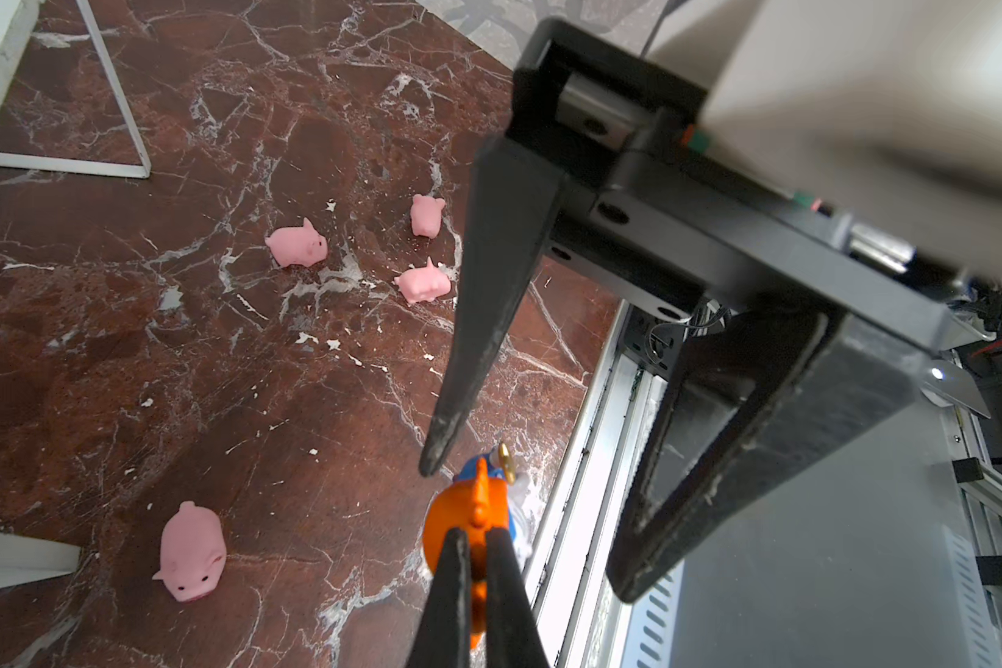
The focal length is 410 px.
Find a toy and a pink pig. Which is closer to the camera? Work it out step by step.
Toy: at (424, 284), depth ≈ 37.9 cm
Pink pig: at (192, 556), depth ≈ 23.6 cm
Comparison: 23.6 < 37.9
Closer to the camera: pink pig
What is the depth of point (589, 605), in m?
0.32
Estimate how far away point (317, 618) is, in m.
0.26
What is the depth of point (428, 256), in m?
0.42
